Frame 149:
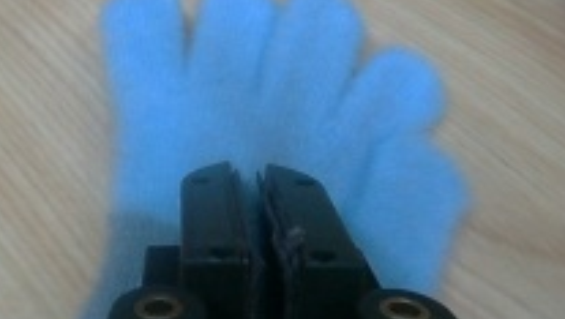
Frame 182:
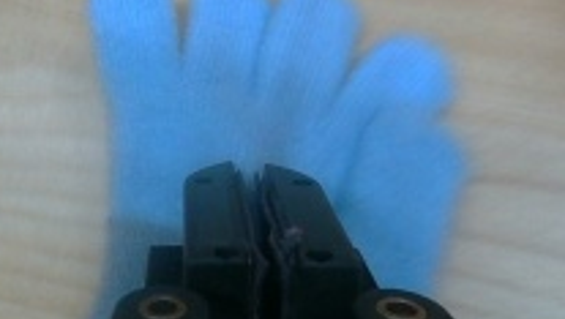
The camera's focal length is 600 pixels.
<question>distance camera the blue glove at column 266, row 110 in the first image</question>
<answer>Around 12cm.</answer>
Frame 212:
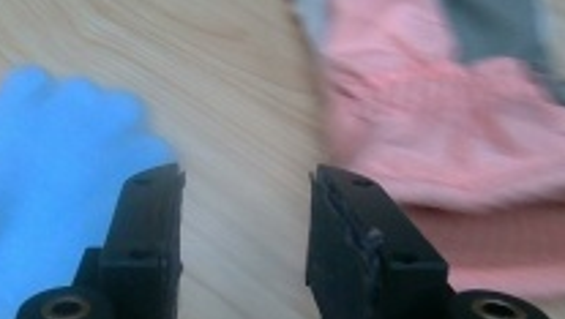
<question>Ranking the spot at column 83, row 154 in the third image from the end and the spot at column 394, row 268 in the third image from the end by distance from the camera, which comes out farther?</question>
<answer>The spot at column 83, row 154 in the third image from the end.</answer>
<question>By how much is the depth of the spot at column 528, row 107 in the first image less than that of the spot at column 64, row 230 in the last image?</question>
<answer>3cm.</answer>
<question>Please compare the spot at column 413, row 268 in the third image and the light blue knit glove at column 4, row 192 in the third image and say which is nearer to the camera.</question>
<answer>The spot at column 413, row 268 in the third image.</answer>
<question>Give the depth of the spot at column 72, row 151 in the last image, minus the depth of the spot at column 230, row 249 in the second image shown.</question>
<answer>12cm.</answer>
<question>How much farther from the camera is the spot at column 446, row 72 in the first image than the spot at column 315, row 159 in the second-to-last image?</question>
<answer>4cm.</answer>
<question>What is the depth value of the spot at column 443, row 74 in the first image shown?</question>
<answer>Around 15cm.</answer>
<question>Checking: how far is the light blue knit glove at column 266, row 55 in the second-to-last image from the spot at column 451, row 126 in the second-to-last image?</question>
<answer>Around 4cm.</answer>
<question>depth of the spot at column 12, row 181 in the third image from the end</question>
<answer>Around 12cm.</answer>
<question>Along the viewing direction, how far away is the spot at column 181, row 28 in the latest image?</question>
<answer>Around 25cm.</answer>
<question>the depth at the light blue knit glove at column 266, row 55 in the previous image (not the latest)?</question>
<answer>Around 13cm.</answer>
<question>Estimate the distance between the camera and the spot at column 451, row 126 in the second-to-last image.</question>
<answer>Around 13cm.</answer>
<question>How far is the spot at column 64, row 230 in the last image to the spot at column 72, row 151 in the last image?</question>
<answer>Around 3cm.</answer>
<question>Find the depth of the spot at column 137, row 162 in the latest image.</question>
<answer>Around 20cm.</answer>
